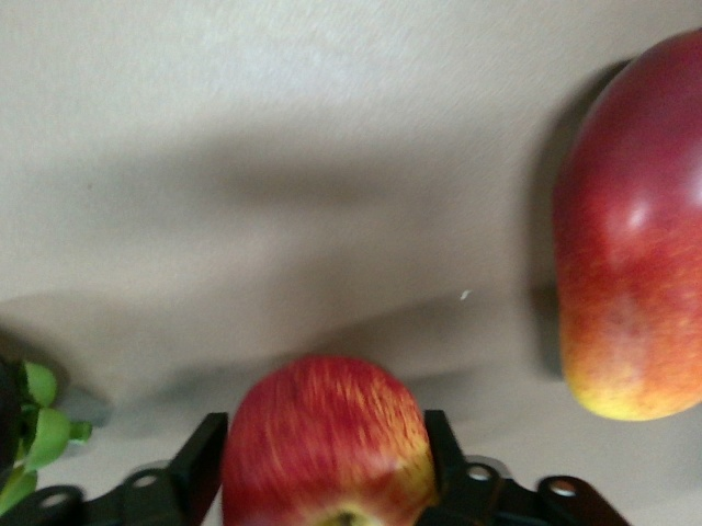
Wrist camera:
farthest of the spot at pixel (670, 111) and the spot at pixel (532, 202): spot at pixel (532, 202)
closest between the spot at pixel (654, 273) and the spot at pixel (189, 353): spot at pixel (654, 273)
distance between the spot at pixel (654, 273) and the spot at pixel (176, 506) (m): 0.129
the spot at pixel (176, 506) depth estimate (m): 0.093
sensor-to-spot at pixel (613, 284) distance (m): 0.118
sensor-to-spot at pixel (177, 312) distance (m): 0.152
